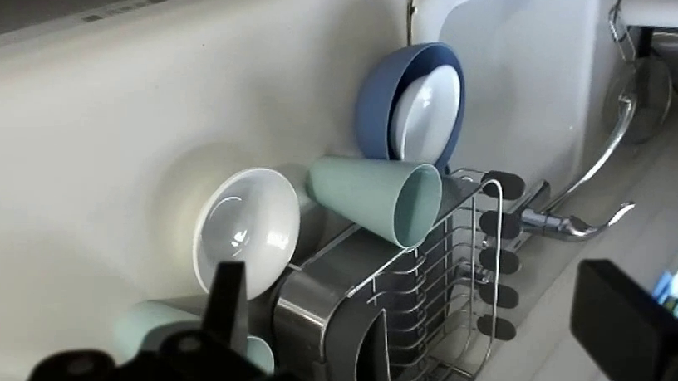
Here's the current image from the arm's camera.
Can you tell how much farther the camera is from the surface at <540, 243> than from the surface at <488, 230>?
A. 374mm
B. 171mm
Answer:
A. 374mm
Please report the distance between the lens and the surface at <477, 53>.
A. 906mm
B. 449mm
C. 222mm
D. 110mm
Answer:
A. 906mm
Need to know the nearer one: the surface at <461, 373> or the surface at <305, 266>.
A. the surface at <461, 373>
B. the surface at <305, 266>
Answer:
B. the surface at <305, 266>
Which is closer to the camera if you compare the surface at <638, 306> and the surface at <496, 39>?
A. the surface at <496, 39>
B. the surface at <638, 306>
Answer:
B. the surface at <638, 306>
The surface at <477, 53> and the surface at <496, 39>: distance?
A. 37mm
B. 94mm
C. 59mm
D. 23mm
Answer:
C. 59mm
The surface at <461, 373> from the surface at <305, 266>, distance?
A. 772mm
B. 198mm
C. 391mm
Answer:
C. 391mm
